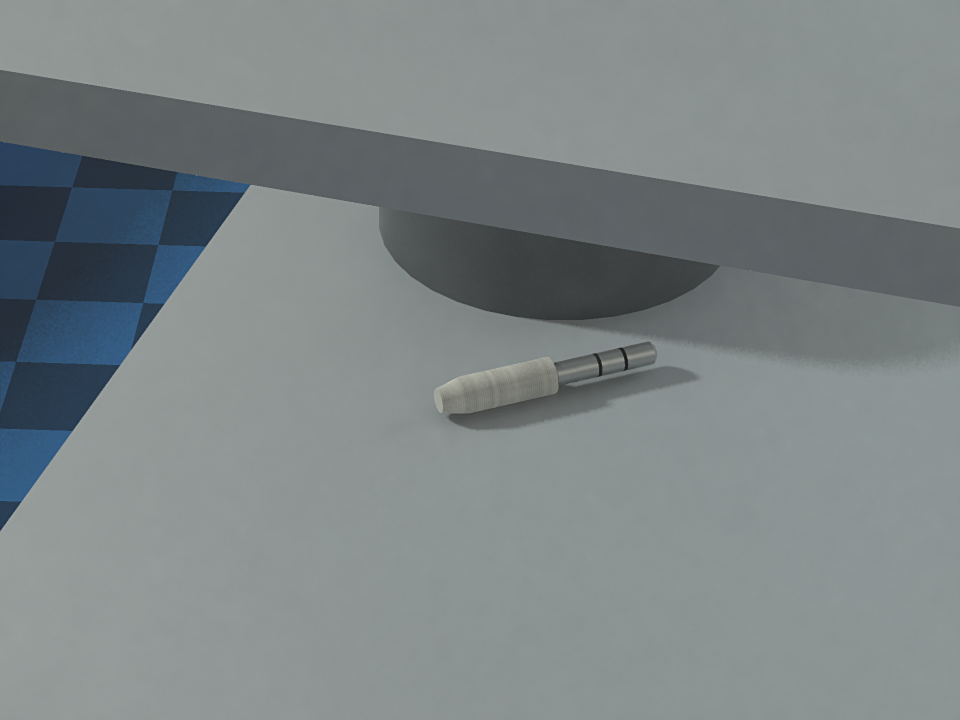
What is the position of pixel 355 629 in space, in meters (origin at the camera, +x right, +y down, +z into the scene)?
(-0.029, 0.063, 0.607)

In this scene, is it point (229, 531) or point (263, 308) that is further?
point (263, 308)

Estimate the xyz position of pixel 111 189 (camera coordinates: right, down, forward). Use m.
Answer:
(-0.114, -0.053, 0.794)

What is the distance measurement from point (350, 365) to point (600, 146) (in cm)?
26.9

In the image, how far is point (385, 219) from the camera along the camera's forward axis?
0.737 m

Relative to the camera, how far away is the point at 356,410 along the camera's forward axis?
2.223ft

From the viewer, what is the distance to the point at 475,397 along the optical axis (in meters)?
0.671

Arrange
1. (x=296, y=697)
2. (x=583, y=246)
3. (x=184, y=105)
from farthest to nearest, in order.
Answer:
(x=583, y=246) → (x=296, y=697) → (x=184, y=105)

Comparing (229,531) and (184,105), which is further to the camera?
(229,531)

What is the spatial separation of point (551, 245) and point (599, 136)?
0.862 feet

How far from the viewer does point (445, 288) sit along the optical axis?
0.720 m

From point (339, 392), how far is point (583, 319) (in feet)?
0.245

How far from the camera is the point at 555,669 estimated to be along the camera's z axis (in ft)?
1.956

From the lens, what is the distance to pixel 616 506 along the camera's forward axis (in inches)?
25.43

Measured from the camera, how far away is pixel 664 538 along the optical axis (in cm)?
63.6

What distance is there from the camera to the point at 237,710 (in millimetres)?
584

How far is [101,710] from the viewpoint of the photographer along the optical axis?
1.914 feet

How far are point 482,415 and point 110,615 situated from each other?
12.0 centimetres

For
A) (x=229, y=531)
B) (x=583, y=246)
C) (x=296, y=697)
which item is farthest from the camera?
(x=583, y=246)

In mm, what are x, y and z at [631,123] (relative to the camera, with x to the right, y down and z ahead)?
(26, -40, 440)

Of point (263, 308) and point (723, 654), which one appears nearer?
point (723, 654)

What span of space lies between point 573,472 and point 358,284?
103mm

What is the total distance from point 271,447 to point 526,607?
3.53 inches
